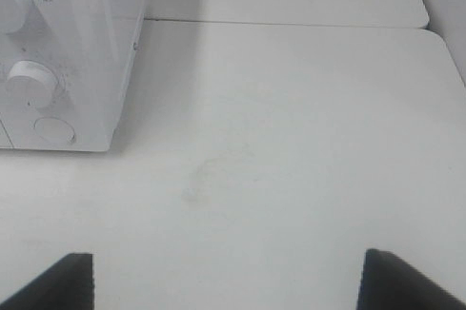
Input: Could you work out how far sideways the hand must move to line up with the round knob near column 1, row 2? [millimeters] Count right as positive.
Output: -138
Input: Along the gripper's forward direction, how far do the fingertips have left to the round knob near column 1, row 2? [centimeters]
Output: 22.3
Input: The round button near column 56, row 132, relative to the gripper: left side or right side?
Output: left
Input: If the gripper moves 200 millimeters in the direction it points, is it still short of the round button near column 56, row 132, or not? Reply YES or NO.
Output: YES.
